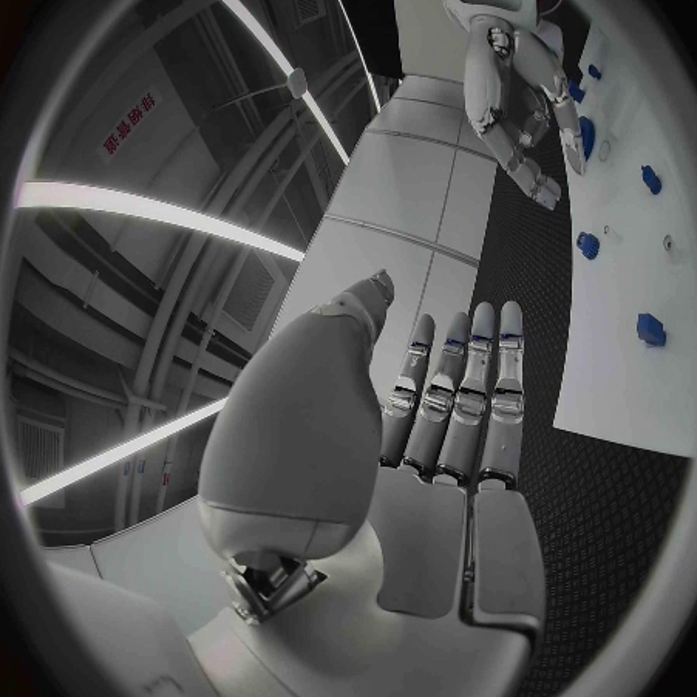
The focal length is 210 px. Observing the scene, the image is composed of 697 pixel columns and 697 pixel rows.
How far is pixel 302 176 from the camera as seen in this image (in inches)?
105.38

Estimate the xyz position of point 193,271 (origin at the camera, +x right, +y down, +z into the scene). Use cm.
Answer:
(-154.2, -60.3, 170.3)

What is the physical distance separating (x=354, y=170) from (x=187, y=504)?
2117mm

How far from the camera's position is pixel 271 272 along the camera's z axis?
285.3 cm

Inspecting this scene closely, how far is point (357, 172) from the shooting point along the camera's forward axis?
4.704 ft

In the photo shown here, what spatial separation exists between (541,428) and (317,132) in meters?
3.207

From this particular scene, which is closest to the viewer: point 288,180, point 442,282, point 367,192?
point 442,282

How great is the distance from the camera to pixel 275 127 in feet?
5.776

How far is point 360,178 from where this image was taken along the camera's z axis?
141.1cm

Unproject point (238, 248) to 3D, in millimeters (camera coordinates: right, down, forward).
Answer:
(-1337, -966, 2231)

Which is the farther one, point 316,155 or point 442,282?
point 316,155

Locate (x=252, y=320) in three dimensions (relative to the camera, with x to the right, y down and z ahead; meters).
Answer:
(-1.398, -0.321, 2.866)

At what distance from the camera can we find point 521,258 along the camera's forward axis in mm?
263

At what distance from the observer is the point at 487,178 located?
3.667 ft

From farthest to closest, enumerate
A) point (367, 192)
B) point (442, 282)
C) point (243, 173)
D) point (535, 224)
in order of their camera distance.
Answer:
point (243, 173) → point (367, 192) → point (442, 282) → point (535, 224)

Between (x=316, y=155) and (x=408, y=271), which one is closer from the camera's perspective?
(x=408, y=271)

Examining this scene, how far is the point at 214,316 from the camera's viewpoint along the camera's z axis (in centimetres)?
191.6

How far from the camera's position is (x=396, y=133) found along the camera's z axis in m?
1.424

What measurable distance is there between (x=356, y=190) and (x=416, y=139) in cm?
67.8

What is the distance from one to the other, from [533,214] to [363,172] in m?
1.522

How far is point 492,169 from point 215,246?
251.4 cm

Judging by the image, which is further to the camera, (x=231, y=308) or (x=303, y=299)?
(x=231, y=308)

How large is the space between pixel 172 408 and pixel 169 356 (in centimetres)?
78.6
